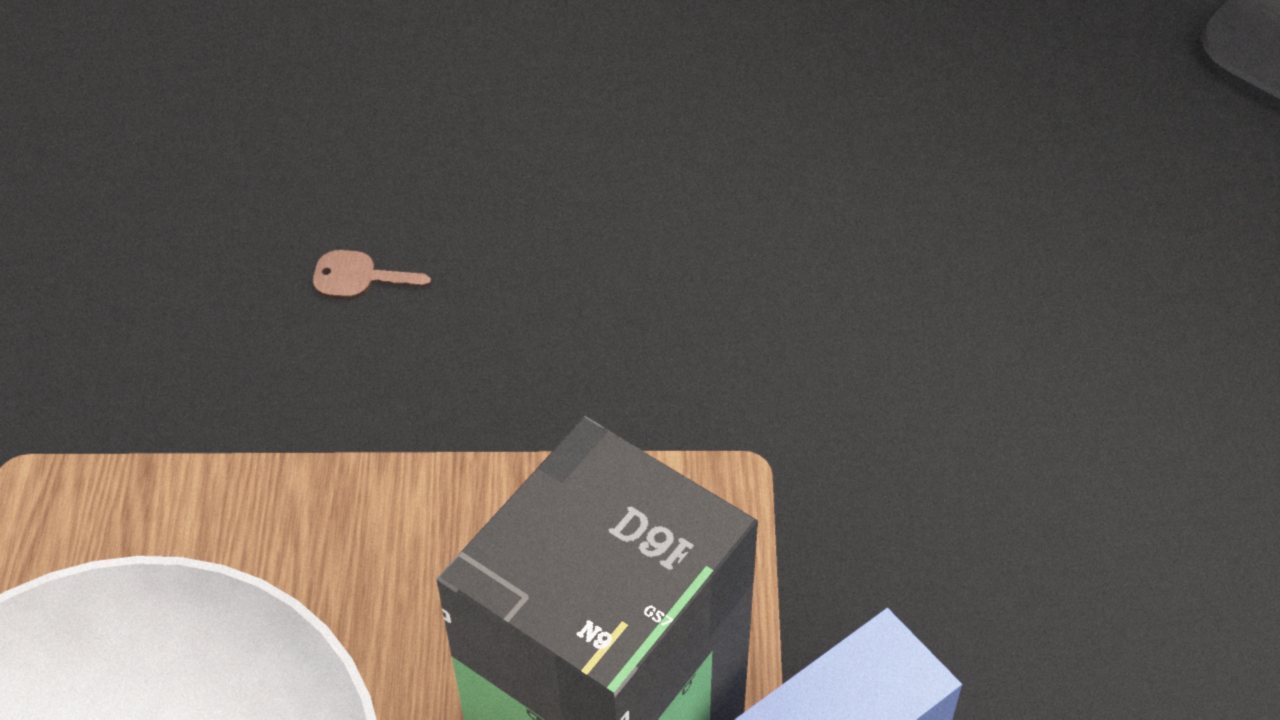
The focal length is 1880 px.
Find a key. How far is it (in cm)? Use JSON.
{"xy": [357, 275], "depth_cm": 77.9}
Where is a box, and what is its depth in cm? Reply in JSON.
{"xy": [603, 593], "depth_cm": 54.1}
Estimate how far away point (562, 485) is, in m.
0.56
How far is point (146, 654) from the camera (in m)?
0.66
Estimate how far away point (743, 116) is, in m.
0.83
